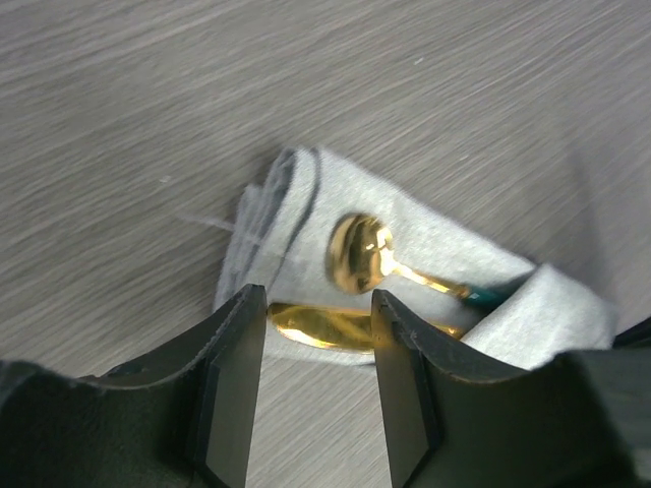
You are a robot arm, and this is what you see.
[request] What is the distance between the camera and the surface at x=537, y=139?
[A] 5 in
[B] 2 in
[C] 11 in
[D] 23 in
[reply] C
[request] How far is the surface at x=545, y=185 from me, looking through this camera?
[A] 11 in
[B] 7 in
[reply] A
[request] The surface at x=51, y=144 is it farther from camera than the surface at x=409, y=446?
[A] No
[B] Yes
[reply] B
